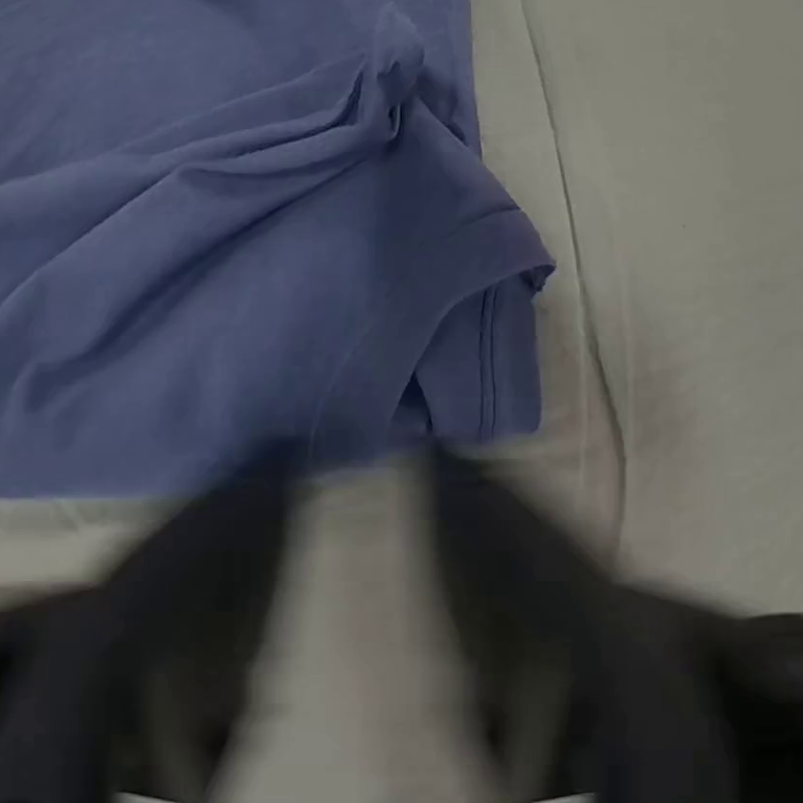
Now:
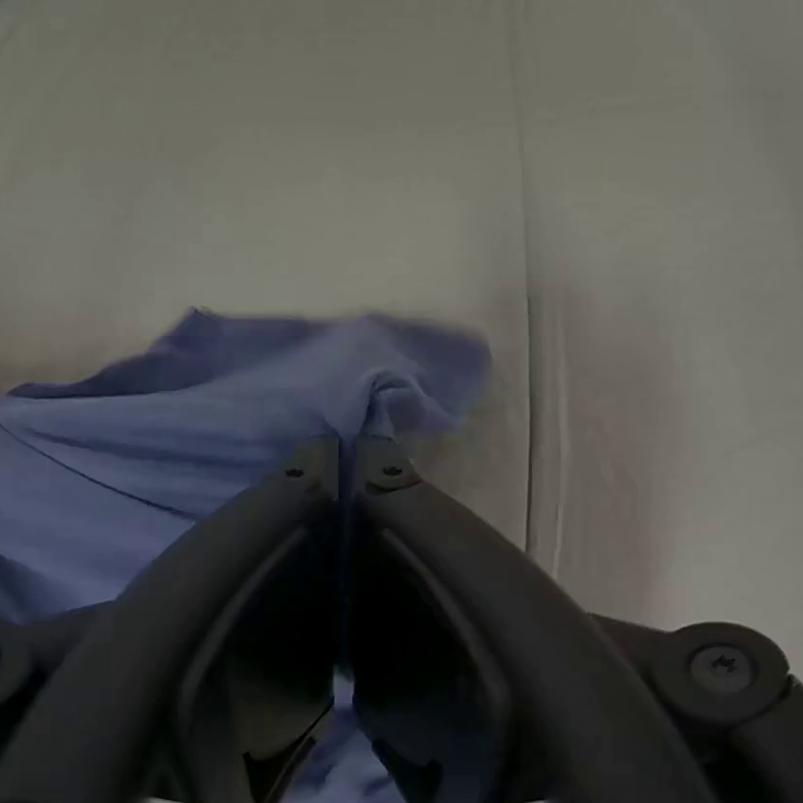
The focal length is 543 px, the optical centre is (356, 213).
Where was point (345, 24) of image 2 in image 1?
out of view
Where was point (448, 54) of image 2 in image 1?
out of view
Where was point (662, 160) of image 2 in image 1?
out of view
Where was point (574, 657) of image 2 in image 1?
on the gripper
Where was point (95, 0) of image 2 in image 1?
out of view
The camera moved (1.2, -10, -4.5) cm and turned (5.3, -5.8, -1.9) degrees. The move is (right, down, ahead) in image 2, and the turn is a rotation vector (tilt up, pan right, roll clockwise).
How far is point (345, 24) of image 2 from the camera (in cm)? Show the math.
In image 1: out of view, so can't triangulate
Estimated depth ≈ 45.6 cm
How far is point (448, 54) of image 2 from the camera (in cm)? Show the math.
In image 1: out of view, so can't triangulate
Estimated depth ≈ 40.0 cm
